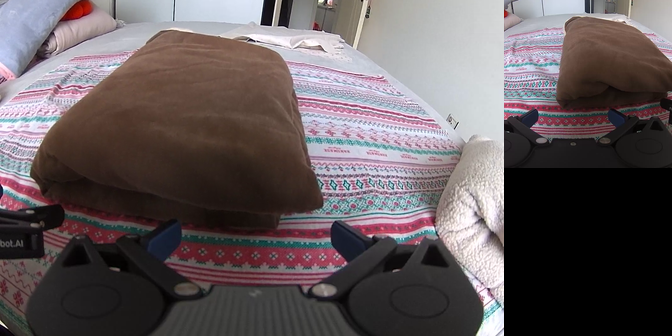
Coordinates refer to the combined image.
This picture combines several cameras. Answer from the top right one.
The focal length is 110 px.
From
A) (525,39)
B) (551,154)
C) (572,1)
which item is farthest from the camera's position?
(572,1)

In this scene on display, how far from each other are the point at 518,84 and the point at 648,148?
28.5 centimetres

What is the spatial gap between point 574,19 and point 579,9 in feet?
6.279

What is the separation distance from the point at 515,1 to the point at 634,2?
8.175 ft

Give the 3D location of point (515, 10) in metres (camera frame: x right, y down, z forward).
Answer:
(-1.523, -1.652, 1.551)

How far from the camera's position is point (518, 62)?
305 mm

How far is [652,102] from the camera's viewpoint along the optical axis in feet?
0.702

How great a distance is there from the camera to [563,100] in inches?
6.97

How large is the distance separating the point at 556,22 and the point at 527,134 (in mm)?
961

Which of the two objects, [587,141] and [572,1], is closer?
[587,141]

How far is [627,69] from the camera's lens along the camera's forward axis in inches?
6.39

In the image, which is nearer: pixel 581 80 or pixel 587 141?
pixel 587 141

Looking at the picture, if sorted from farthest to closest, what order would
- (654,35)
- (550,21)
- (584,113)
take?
(550,21)
(654,35)
(584,113)

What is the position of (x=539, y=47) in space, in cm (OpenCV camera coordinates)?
(-19.2, -14.9, 38.7)

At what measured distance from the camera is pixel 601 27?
30.1 cm

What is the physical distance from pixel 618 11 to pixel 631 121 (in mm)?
2911

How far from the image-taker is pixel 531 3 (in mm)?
1541

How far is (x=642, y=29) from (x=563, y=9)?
5.669 ft

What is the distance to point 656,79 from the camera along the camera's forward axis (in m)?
0.167

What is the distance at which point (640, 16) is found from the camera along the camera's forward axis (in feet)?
5.121

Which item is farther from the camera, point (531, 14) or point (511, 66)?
point (531, 14)

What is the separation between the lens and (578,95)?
166mm

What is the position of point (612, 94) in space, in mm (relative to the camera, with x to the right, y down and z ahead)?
(44, 19, 190)
